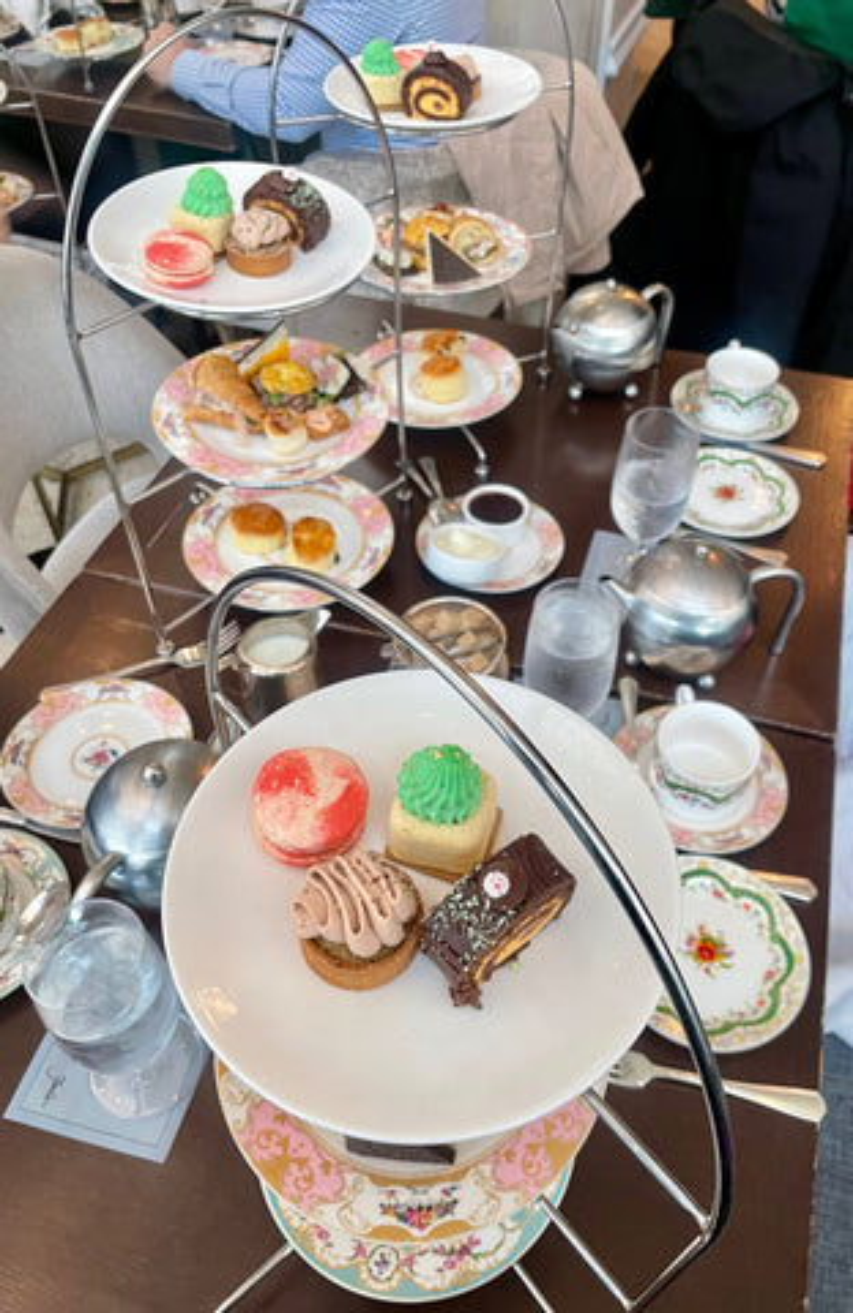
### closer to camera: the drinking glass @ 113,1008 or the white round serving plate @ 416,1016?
The white round serving plate

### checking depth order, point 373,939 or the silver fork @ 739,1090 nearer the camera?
Point 373,939

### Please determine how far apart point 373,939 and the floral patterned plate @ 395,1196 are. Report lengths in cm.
17.6 cm

